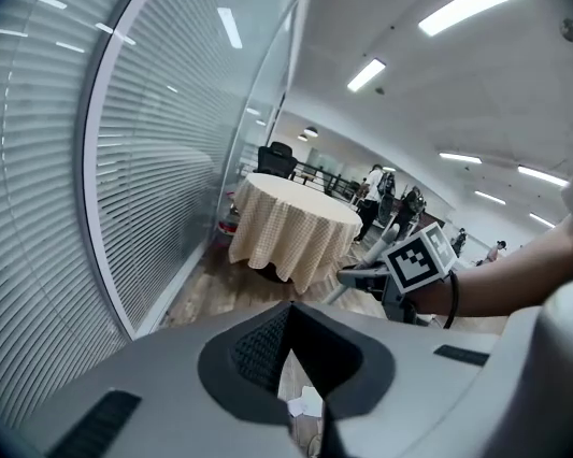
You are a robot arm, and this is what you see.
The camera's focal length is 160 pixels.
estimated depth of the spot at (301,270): 41.9 in
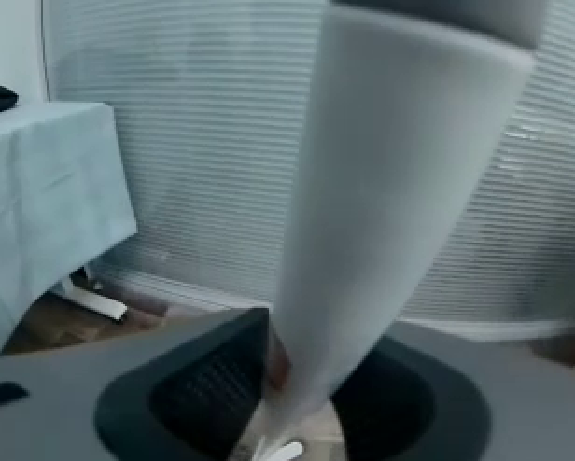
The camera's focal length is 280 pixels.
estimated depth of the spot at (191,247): 37.8 in
